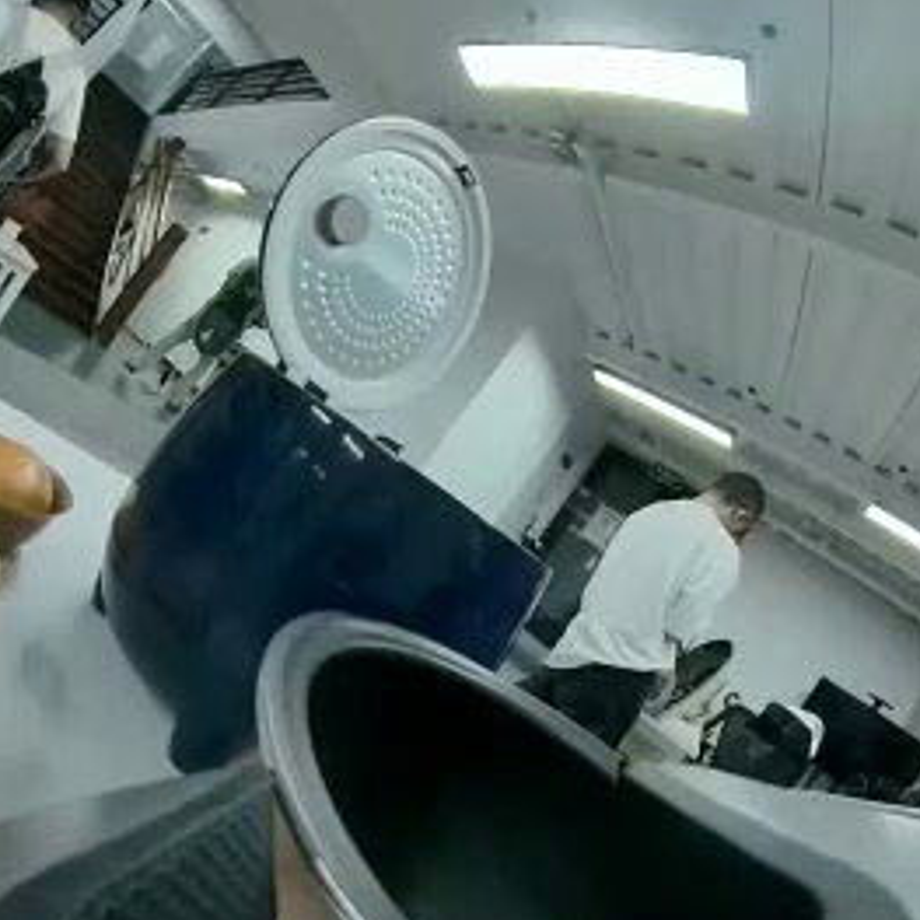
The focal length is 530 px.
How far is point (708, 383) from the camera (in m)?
3.666
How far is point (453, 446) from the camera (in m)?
3.752
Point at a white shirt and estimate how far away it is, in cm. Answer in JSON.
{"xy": [666, 603], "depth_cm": 133.9}
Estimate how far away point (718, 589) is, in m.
1.321
